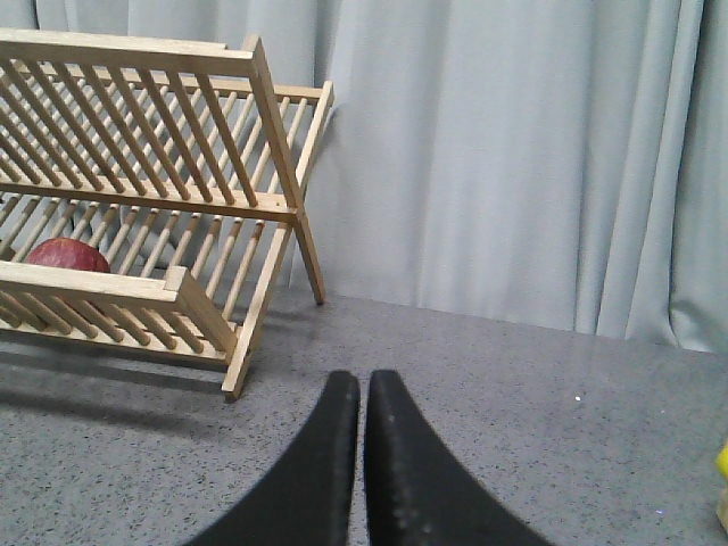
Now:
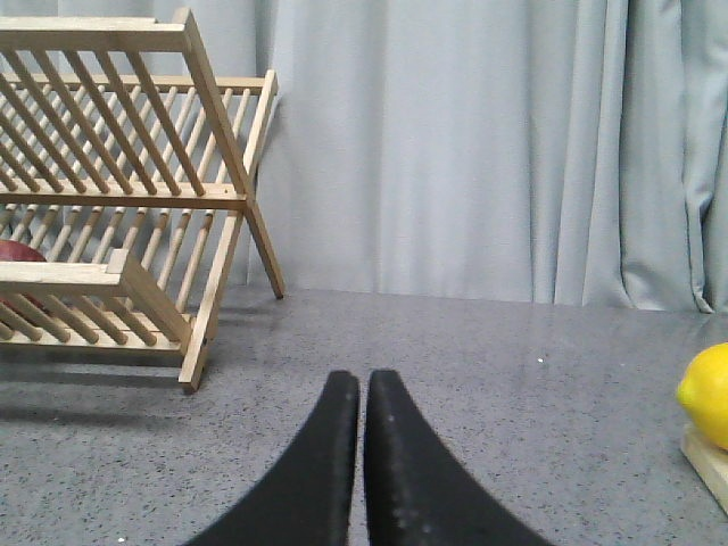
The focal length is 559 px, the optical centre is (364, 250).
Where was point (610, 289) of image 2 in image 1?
[655, 324]
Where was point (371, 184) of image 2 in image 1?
[418, 198]
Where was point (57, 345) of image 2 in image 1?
[111, 344]
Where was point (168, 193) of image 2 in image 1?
[223, 202]
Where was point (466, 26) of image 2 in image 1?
[529, 48]
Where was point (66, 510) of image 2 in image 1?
[114, 514]
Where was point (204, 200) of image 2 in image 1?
[256, 211]
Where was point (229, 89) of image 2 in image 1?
[286, 97]
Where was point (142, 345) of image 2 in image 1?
[190, 351]
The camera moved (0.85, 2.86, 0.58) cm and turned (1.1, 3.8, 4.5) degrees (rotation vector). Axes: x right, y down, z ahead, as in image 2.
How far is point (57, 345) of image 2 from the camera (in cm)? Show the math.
Match in image 1: (111, 344)
Lens distortion: small
Without the rotation = (111, 344) rotated by (-1.1, -3.8, -4.5) degrees = (73, 380)
Disparity in y = 380 - 345 = 35 px
Pixels from centre = 380 - 250 = 130 px
Depth = (focal length × move down - pixels from centre × move ahead) / disparity = (559 × 2.86 - 130 × 0.58) / 35 = (1598.74 - 75.4) / 35 = 1523.34 / 35 = 43.5 cm
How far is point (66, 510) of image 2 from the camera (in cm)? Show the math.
Match in image 1: (114, 514)
Lens distortion: small
Without the rotation = (114, 514) rotated by (-1.1, -3.8, -4.5) degrees = (89, 557)
Disparity in y = 557 - 510 = 47 px
Pixels from centre = 557 - 250 = 307 px
Depth = (focal length × move down - pixels from centre × move ahead) / disparity = (559 × 2.86 - 307 × 0.58) / 47 = (1598.74 - 178.06) / 47 = 1420.68 / 47 = 30.2 cm
